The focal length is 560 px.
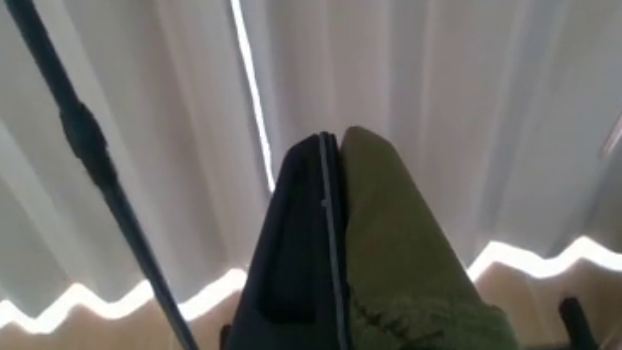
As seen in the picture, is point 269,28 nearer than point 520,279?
Yes

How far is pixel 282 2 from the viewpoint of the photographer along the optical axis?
733mm

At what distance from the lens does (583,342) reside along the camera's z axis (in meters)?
1.17

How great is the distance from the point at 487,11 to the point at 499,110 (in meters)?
0.17

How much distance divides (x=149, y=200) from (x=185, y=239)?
0.498 feet

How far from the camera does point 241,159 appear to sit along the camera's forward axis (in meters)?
0.95

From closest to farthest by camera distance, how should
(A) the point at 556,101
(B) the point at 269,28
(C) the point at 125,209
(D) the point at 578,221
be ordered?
1. (C) the point at 125,209
2. (B) the point at 269,28
3. (A) the point at 556,101
4. (D) the point at 578,221

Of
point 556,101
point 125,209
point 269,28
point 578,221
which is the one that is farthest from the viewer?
point 578,221

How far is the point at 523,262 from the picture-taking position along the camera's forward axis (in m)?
1.27

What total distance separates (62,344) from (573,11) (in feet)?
4.01

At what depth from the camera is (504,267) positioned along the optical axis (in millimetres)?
1298

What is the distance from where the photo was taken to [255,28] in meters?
0.74

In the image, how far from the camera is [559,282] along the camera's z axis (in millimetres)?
1267

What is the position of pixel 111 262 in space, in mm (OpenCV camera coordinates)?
(-421, 182, 1168)

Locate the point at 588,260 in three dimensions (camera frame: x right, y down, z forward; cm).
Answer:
(62.3, 19.1, 127.7)

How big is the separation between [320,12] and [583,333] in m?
0.88

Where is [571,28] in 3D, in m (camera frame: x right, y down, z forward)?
(0.375, -0.213, 0.818)

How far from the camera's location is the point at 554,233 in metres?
1.19

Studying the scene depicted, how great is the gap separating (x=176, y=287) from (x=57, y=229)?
0.28 m

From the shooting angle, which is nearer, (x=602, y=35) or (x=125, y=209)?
(x=125, y=209)

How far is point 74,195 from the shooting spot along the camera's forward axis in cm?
100.2

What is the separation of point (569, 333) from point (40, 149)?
1094mm

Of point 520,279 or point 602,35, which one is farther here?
point 520,279
